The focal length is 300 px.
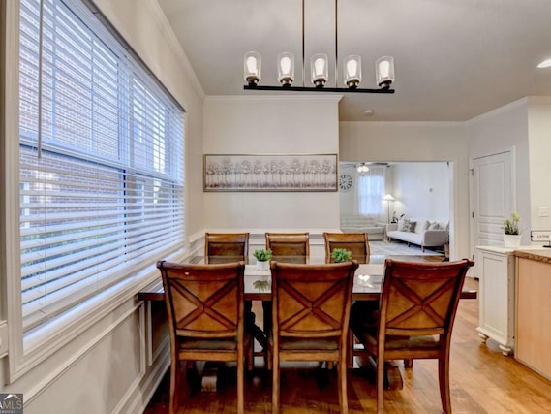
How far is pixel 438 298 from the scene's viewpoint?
5.60 feet

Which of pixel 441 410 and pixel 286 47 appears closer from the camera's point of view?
pixel 441 410

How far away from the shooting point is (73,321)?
118cm

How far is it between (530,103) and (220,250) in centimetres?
443

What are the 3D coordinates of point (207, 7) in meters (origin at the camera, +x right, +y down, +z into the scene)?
(-0.47, -1.39, 2.12)

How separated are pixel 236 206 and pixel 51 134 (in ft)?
9.26

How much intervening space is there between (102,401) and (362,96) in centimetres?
387

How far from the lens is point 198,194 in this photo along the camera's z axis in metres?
3.64

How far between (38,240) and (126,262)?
742 millimetres

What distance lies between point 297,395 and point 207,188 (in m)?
2.61

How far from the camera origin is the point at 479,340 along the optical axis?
2.84m

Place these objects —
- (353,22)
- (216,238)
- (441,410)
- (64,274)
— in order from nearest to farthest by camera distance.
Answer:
(64,274)
(441,410)
(353,22)
(216,238)

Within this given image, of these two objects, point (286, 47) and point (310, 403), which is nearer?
point (310, 403)

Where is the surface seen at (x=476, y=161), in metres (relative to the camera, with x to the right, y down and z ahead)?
(3.28, -0.74, 4.99)

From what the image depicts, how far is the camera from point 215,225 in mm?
3948

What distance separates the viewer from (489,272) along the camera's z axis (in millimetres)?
2757

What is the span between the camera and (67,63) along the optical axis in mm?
1244

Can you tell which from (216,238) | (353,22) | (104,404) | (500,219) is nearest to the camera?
(104,404)

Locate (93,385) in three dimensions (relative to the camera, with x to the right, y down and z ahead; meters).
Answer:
(-0.82, 0.80, 1.36)

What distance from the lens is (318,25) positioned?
7.69ft

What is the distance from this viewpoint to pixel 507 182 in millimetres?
4409

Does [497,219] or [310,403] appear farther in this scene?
[497,219]

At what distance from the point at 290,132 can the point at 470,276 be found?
3.91 m
